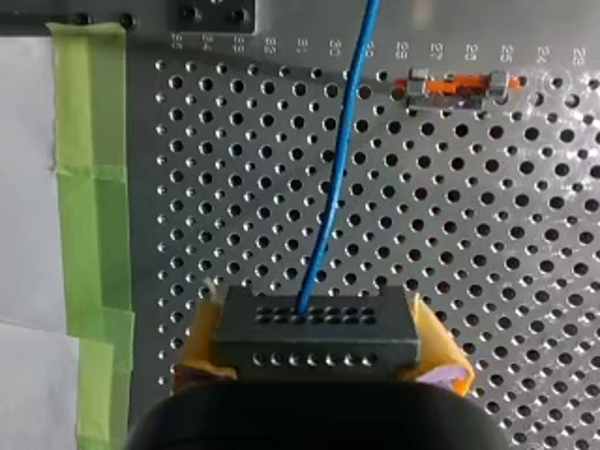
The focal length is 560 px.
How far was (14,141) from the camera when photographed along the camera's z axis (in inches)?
15.44

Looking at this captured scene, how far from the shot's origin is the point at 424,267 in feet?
1.186

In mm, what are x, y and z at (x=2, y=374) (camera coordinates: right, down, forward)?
(-228, 115, 436)

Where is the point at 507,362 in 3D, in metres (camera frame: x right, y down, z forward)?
(0.135, 0.090, 0.365)

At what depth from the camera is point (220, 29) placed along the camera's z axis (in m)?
0.348

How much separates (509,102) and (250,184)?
166mm

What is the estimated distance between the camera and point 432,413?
7.9 centimetres

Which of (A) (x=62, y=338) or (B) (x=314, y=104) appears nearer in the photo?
(B) (x=314, y=104)

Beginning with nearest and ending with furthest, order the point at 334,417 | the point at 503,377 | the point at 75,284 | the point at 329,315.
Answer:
the point at 334,417
the point at 329,315
the point at 503,377
the point at 75,284

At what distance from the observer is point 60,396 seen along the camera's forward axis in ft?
1.405

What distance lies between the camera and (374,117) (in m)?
0.348

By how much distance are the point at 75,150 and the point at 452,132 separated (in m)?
0.247

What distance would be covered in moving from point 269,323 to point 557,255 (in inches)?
11.20

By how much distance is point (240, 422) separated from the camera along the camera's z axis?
79 mm

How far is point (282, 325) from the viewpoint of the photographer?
0.376 ft

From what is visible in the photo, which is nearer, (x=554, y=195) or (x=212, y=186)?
(x=554, y=195)

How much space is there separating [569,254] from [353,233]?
0.133 meters

